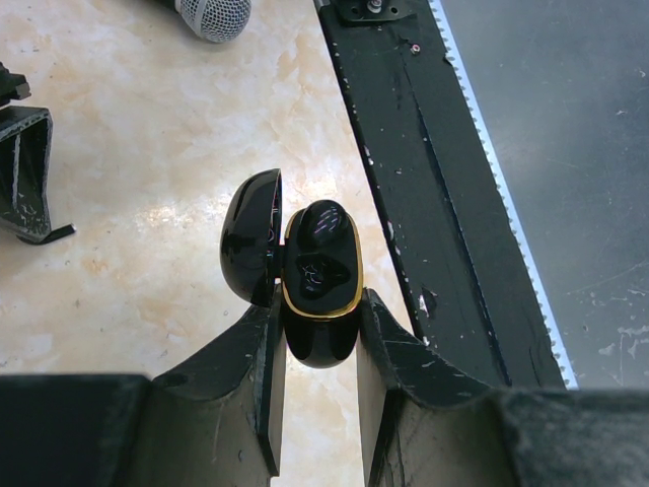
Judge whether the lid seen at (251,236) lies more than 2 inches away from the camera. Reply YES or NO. YES
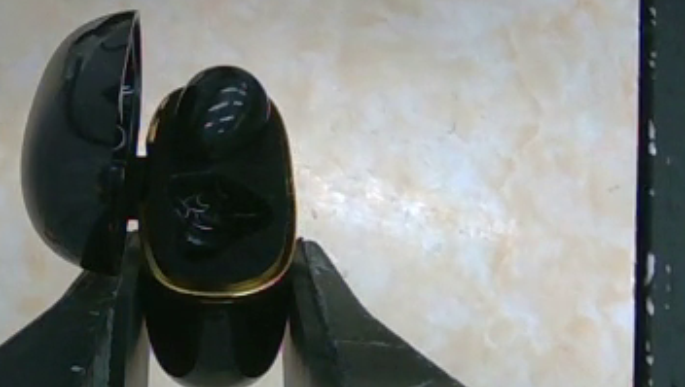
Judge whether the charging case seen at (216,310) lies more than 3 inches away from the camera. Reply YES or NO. YES
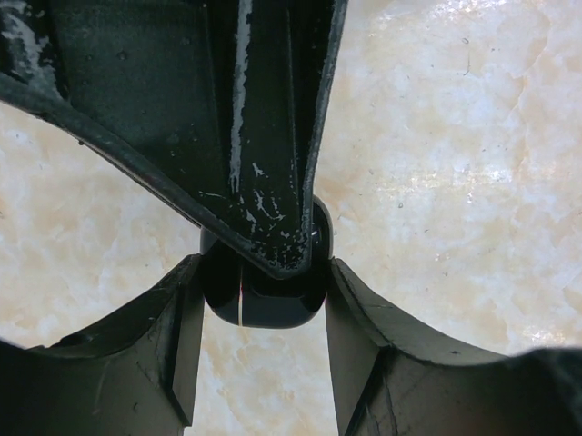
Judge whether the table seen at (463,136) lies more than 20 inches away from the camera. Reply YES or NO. NO
